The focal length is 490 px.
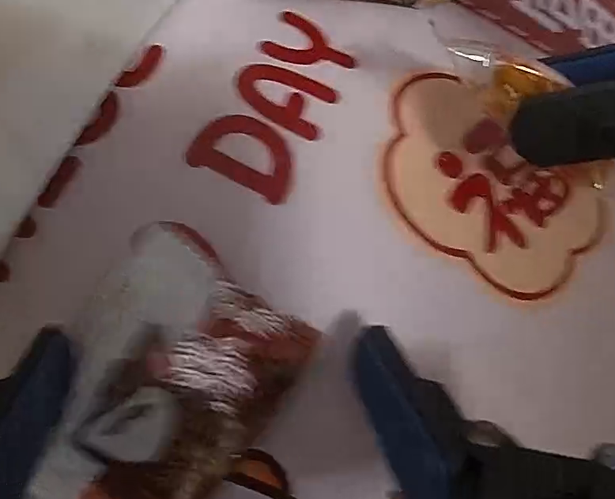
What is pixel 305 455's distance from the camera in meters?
0.117

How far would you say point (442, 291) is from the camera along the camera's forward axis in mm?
136

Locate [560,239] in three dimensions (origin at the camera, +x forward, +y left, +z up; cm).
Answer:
(14.9, -8.6, 0.2)

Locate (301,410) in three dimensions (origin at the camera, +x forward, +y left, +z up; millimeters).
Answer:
(120, 0, -41)

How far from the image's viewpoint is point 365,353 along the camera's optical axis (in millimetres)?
111

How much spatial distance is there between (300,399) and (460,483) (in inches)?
2.16

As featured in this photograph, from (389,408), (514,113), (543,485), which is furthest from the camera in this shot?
(514,113)

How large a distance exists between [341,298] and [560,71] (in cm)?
9.2

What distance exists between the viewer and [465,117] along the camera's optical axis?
15.5 centimetres

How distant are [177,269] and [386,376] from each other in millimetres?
57

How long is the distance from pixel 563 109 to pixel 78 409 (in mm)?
135

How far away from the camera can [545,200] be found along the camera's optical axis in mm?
152

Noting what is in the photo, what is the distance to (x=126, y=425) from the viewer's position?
10.0 centimetres

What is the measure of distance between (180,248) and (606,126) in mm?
111

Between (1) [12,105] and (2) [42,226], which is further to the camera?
(2) [42,226]

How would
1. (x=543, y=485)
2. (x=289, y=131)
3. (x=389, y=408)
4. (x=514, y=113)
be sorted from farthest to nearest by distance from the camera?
(x=289, y=131) → (x=514, y=113) → (x=389, y=408) → (x=543, y=485)

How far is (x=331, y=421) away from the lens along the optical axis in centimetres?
12.1

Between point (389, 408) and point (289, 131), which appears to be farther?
point (289, 131)

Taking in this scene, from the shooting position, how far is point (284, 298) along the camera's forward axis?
12.7 cm

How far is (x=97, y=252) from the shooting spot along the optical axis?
121 mm

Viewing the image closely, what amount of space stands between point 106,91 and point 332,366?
3.89 inches

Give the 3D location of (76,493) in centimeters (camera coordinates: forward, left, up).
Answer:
(9.3, 5.0, -5.8)

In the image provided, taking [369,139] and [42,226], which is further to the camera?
[369,139]
